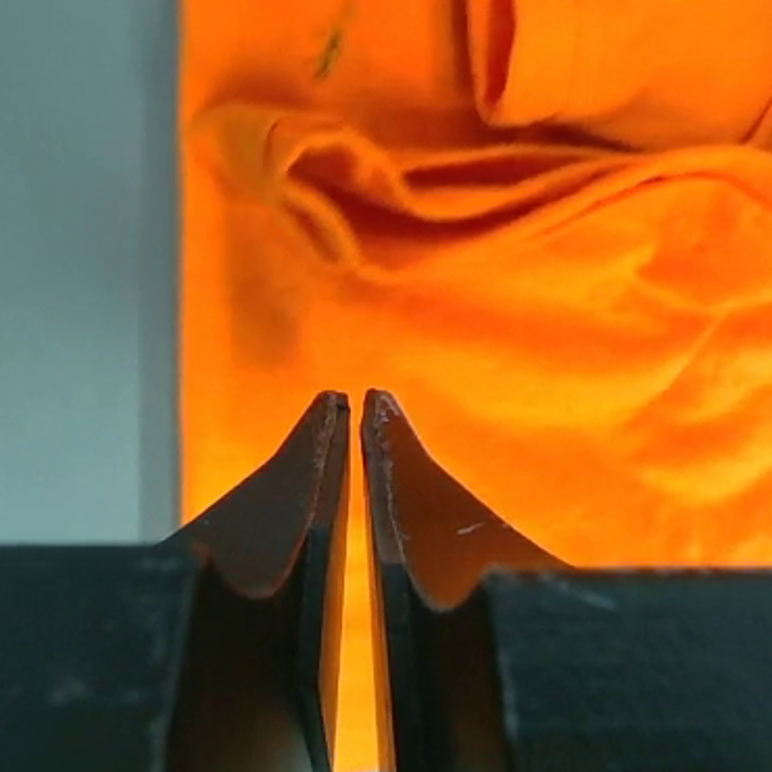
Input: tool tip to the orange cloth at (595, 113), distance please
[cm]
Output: 7.4
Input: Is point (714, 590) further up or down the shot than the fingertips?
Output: down
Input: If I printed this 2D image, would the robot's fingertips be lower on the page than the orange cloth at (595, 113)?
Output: yes
